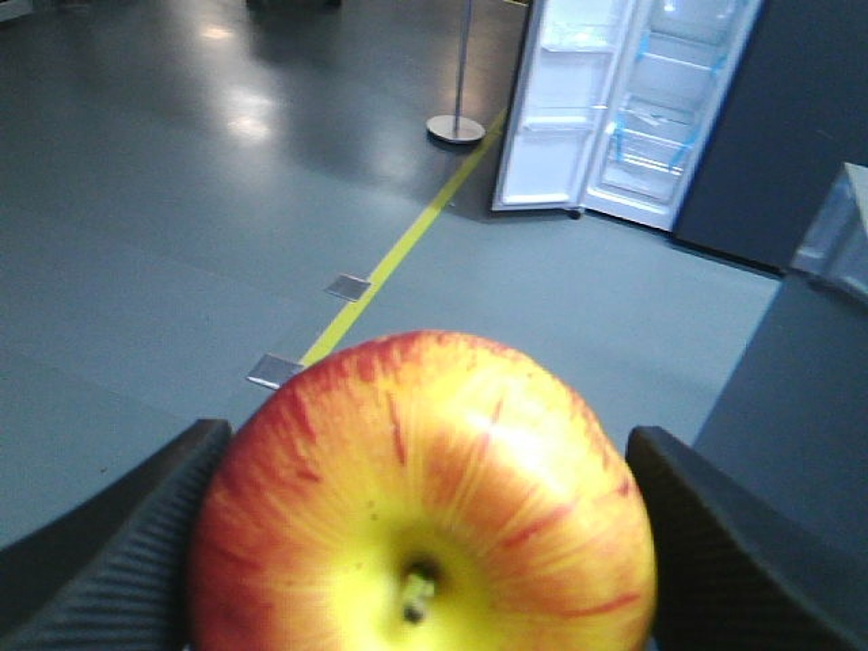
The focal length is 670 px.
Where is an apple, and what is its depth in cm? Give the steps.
Pixel: (426, 495)
Opposite edges: (206, 490), (638, 490)
Size in pixels = 638 - 206 = 432 px
Physical size ≈ 6.3 cm
Distance from the camera = focal length · physical size / size in pixels = 670 · 6.3 / 432 = 9.8 cm
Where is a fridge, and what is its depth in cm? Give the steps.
Pixel: (621, 80)
Opposite edges: (514, 86), (714, 120)
Size in pixels = √((714 - 514)² + (120 - 86)²) = 203 px
Physical size ≈ 73.7 cm
Distance from the camera = focal length · physical size / size in pixels = 670 · 73.7 / 203 = 243.2 cm
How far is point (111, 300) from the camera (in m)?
1.974
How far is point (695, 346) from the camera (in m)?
2.125
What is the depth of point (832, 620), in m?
0.067
